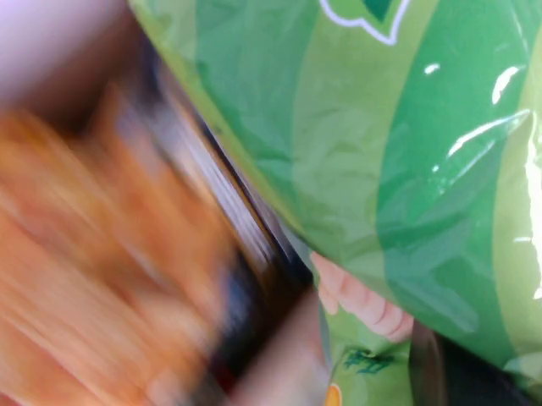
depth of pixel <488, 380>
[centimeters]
about 7.9 cm

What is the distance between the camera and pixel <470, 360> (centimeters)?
about 8.4 cm

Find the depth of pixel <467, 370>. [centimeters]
about 8.2 cm

